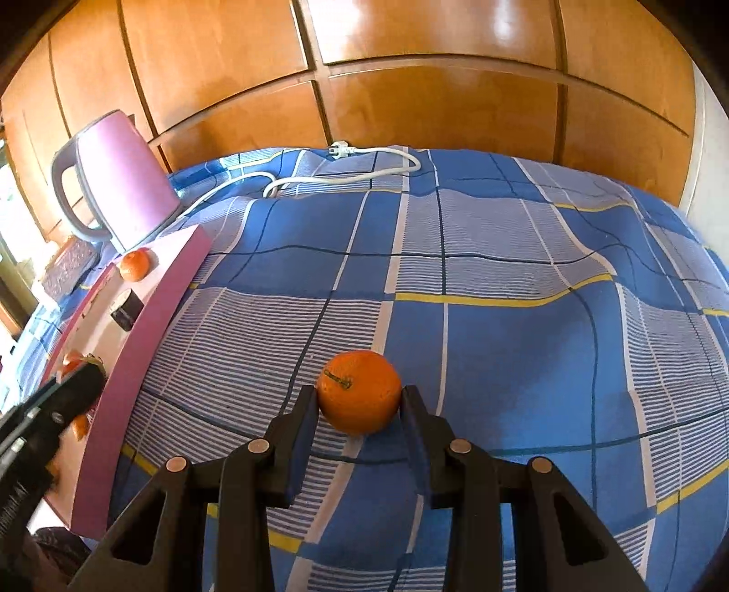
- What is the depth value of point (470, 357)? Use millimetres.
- 146 millimetres
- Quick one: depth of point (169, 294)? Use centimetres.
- 20.1 centimetres
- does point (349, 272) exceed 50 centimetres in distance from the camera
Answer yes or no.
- no
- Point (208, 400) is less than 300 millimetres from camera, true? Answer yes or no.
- yes
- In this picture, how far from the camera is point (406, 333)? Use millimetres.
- 164 millimetres
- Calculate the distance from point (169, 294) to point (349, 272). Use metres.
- 0.157 metres
